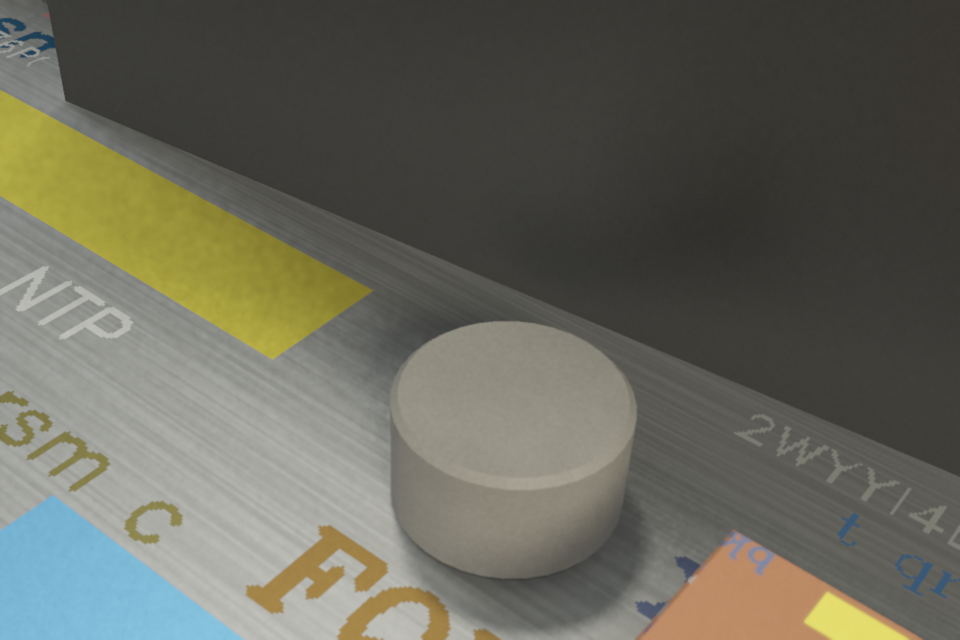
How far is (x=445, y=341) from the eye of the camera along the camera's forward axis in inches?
8.89

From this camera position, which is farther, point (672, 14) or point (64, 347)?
point (64, 347)

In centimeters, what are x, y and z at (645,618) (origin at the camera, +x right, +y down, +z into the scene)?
(2.8, 5.0, 21.0)

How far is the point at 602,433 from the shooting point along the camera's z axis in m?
0.209

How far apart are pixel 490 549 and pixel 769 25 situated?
0.328 ft

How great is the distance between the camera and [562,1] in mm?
233

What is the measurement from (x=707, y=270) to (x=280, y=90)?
0.108m

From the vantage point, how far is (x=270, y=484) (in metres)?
0.230

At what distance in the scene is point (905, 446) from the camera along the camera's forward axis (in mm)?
243

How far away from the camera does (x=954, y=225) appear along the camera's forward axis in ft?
0.699

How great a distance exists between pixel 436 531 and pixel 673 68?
0.093 m

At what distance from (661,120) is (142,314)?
0.116 meters

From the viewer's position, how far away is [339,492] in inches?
9.03

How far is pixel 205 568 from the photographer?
0.703ft

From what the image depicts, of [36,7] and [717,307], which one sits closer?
[717,307]

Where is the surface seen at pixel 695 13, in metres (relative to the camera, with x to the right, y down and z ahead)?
(0.038, -0.053, 0.219)
